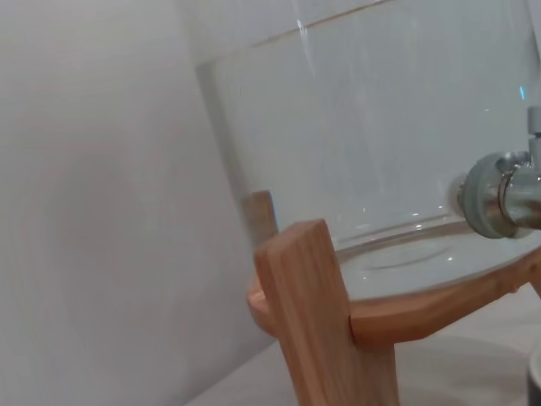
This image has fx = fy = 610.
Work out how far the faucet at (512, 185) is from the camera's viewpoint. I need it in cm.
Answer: 22.3
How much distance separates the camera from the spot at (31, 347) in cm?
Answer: 36.6
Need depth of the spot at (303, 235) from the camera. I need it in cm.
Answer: 22.7
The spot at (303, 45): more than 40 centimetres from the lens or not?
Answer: no
